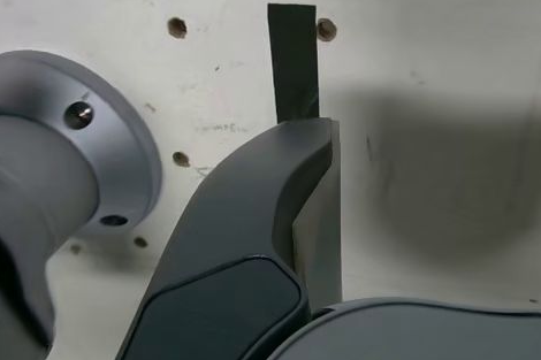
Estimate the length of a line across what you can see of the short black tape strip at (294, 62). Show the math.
True size: about 2.0 cm
Endpoints: (272, 63), (317, 61)
Apparent size = sqrt((317 - 272)^2 + (63 - 61)^2) = 45 px
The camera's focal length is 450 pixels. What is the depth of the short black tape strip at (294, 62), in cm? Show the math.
Depth = focal length * true size / apparent size = 450 * 2.0 / 45 = 20.0 cm
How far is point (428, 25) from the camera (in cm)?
17.8
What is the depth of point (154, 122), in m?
0.222
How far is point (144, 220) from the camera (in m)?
0.259
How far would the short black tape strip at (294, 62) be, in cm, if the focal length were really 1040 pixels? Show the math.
Depth = focal length * true size / apparent size = 1040 * 2.0 / 45 = 46.2 cm
